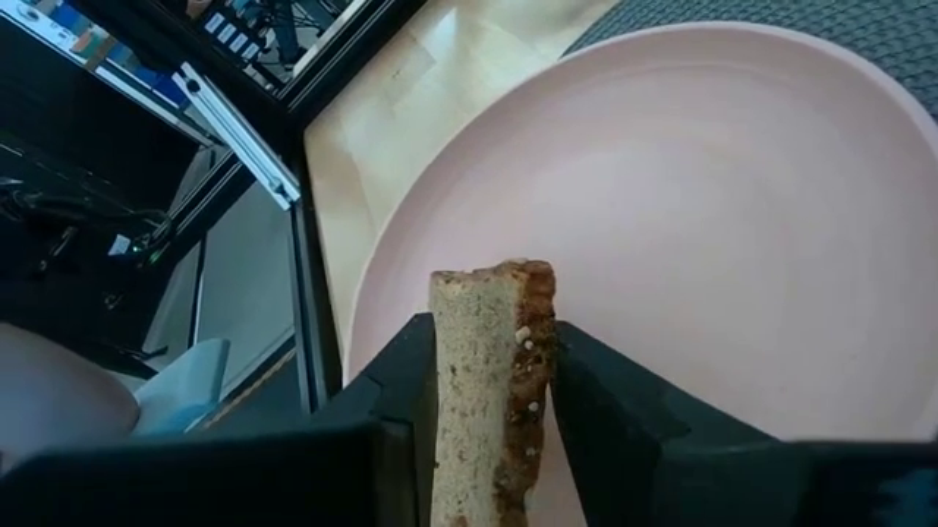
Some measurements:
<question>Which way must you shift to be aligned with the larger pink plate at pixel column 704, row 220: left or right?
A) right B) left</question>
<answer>A</answer>
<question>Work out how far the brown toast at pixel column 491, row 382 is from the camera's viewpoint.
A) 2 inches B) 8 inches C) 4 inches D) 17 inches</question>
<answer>C</answer>
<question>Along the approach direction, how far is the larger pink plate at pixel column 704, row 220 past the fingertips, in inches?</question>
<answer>2 inches</answer>
